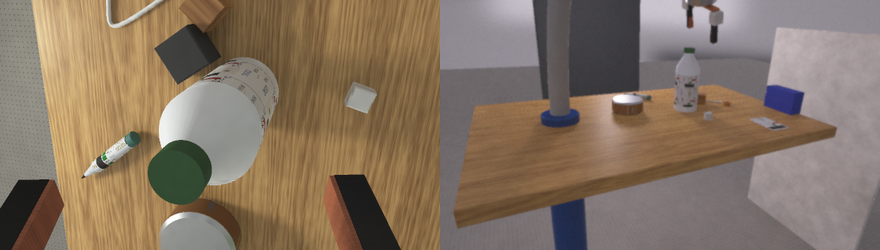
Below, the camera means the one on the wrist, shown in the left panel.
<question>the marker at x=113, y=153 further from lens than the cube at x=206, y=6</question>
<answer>Yes.</answer>
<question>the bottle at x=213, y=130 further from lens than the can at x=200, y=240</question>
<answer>No.</answer>
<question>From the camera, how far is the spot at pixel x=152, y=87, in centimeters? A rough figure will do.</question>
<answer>35 centimeters.</answer>
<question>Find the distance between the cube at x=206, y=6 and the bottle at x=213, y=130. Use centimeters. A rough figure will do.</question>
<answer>13 centimeters.</answer>
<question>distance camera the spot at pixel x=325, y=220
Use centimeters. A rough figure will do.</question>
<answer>35 centimeters.</answer>
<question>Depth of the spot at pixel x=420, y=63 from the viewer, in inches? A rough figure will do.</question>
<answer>11 inches.</answer>
